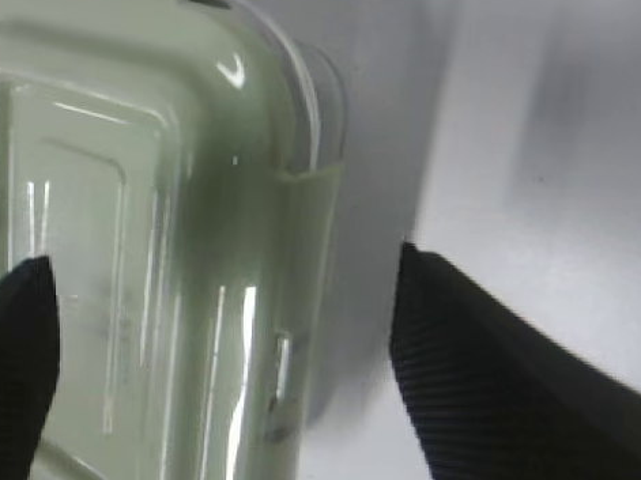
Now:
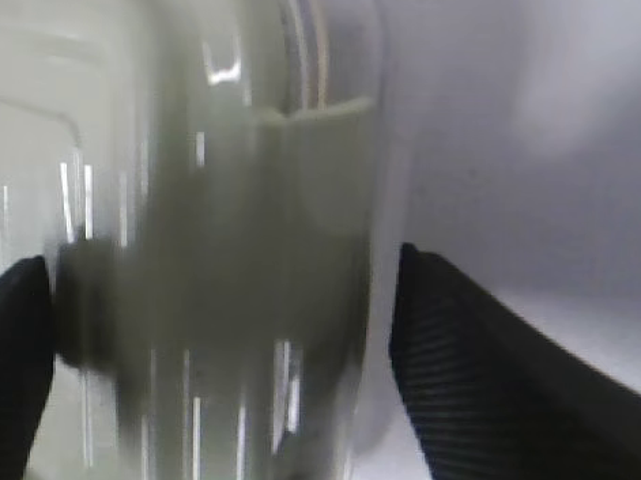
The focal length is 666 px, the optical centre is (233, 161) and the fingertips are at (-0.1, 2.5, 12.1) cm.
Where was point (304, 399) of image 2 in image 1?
[288, 374]
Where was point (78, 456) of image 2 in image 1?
[100, 424]
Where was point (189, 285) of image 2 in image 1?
[214, 289]
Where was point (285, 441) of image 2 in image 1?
[273, 405]
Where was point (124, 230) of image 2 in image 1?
[163, 250]
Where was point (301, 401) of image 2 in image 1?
[286, 376]
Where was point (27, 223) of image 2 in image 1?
[67, 239]
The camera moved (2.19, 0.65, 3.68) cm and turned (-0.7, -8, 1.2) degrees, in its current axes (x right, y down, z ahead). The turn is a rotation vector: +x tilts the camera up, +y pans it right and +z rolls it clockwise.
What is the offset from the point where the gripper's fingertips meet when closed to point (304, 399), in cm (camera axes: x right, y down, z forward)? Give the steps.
Match in image 1: (288, 374)
Lens distortion: small
With the camera's turn undone = (288, 374) rotated by (0.7, 8, -1.2) degrees = (387, 367)
Shift in x = 387 - 304 = 83 px
Pixels from centre = 387 - 233 = 154 px
Depth = (focal length * move right - pixels from centre * move ahead) / shift = (666 * 2.19 - 154 * 3.68) / 83 = (1458.54 - 566.72) / 83 = 891.82 / 83 = 10.7 cm
Right of the camera = (x - centre x) * depth / focal length = (304 - 233) * 10.7 / 666 = 1.1 cm
Down from the camera = (y - centre y) * depth / focal length = (399 - 161) * 10.7 / 666 = 3.8 cm
From the fingertips = (right, down, depth) - fingertips = (1.1, 3.8, 10.7) - (-0.1, 2.5, 12.1) = (1.2, 1.3, -1.4) cm
Would closing now pinch that exact spot? yes
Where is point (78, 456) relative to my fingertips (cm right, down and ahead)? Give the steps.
Match in image 1: (100, 424)
Lens distortion: small
With the camera's turn undone = (100, 424) rotated by (0.7, 8, -1.2) degrees = (200, 412)
Shift in x = 200 - 78 = 122 px
Pixels from centre = 200 - 233 = -33 px
Depth = (focal length * move right - pixels from centre * move ahead) / shift = (666 * 2.19 - (-33) * 3.68) / 122 = (1458.54 - (-121.44)) / 122 = 1579.98 / 122 = 13.0 cm
Right of the camera = (x - centre x) * depth / focal length = (78 - 233) * 13.0 / 666 = -3.0 cm
Down from the camera = (y - centre y) * depth / focal length = (456 - 161) * 13.0 / 666 = 5.8 cm
From the fingertips = (right, down, depth) - fingertips = (-3.0, 5.8, 13.0) - (-0.1, 2.5, 12.1) = (-2.9, 3.3, 0.9) cm
Would closing now pinch that exact spot? no
